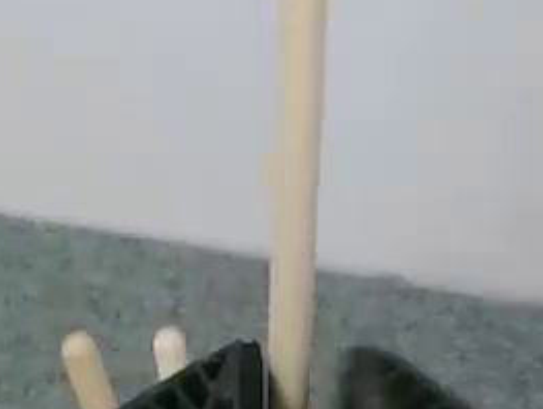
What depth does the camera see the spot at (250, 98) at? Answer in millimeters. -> approximately 415 millimeters
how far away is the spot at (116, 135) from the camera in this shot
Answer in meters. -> approximately 0.441 meters
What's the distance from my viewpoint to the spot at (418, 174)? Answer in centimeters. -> approximately 42.3 centimeters
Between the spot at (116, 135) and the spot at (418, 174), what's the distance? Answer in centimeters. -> approximately 14.2 centimeters
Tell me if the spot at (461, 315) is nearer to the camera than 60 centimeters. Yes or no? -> yes
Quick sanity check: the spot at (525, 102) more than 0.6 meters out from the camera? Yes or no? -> no
